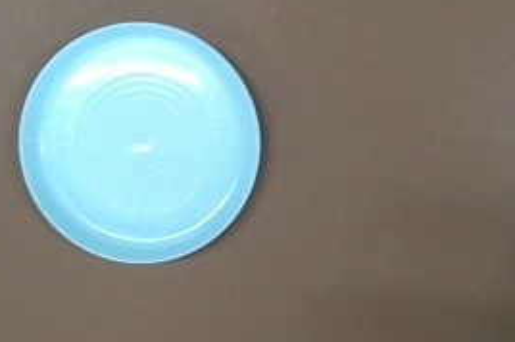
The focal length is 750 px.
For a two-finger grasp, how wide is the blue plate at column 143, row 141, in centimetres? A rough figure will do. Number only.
19

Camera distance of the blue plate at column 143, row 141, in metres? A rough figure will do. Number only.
0.58

